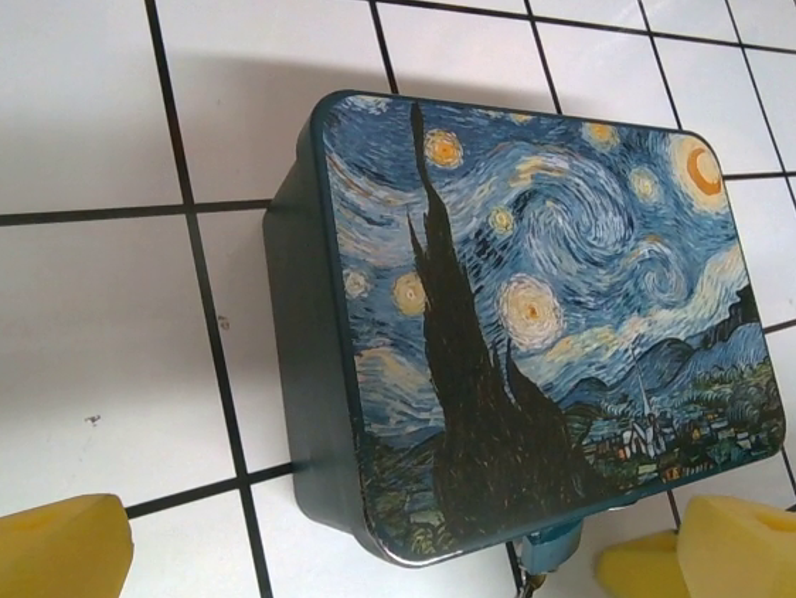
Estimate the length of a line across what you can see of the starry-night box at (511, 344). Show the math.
True size ~ 12.7 cm
Endpoints: (450, 104), (557, 524)
Size in pixels = sqrt((557 - 450)**2 + (524 - 104)**2) = 433 px
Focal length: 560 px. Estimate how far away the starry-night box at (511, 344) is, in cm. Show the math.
Depth = focal length * true size / size in pixels = 560 * 12.7 / 433 = 16.4 cm
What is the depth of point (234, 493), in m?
0.191
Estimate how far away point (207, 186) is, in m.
0.210
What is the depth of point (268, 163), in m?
0.222
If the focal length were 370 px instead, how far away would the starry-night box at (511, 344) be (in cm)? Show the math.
Depth = focal length * true size / size in pixels = 370 * 12.7 / 433 = 10.9 cm
